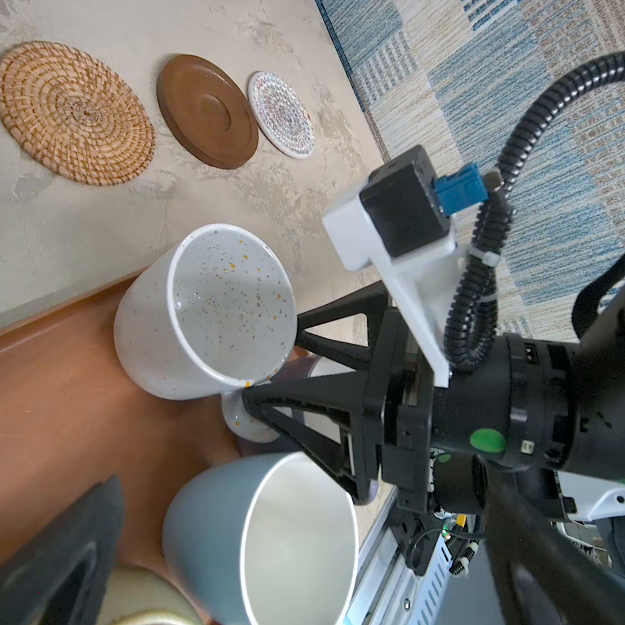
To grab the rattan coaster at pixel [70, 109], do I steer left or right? left
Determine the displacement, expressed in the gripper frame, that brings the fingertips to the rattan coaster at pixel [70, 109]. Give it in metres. left 0.165 m / up 0.073 m / forward 0.243 m
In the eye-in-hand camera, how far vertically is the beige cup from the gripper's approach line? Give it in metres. down 0.087 m
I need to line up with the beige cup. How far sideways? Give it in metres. left 0.062 m
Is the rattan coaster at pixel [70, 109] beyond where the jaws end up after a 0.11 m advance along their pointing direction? yes
